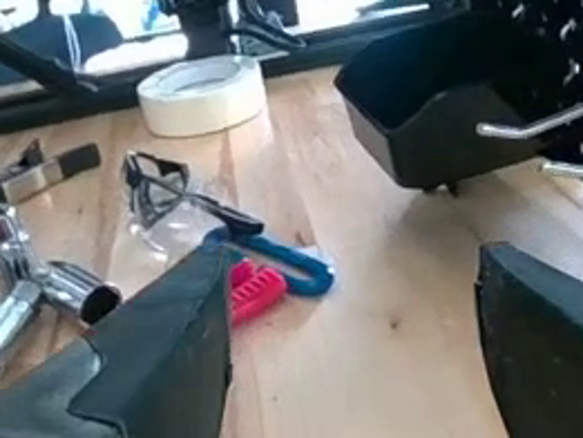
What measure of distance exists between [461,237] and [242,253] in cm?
13.1

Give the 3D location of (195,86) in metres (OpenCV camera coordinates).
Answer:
(-0.091, -0.127, 0.681)

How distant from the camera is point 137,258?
471mm

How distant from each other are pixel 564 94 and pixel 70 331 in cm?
30.4

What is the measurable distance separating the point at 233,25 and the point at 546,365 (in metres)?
0.679

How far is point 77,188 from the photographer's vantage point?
1.922 ft

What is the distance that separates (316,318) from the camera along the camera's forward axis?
384 millimetres

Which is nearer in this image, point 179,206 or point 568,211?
point 568,211

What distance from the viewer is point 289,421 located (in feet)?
1.064

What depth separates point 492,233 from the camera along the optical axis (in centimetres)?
42.4

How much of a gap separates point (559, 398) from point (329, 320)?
0.300m

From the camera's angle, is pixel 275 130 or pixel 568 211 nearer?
pixel 568 211

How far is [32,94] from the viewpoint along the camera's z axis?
76.0 cm

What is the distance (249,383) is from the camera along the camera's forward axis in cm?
35.0

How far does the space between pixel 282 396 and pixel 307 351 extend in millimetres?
30

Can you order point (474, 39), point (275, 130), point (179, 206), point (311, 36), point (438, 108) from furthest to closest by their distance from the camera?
point (311, 36) → point (275, 130) → point (179, 206) → point (474, 39) → point (438, 108)

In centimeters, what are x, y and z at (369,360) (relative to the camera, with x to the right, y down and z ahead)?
(3.7, 6.6, 34.9)

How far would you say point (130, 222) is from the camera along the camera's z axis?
517 mm

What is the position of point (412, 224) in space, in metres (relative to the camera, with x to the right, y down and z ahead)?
(0.075, 0.003, 0.449)

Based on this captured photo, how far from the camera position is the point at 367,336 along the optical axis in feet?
1.195

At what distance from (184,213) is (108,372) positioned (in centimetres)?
44.6

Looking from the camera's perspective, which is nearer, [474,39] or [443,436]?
[443,436]

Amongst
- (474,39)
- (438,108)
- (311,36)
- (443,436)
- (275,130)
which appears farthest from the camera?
(311,36)
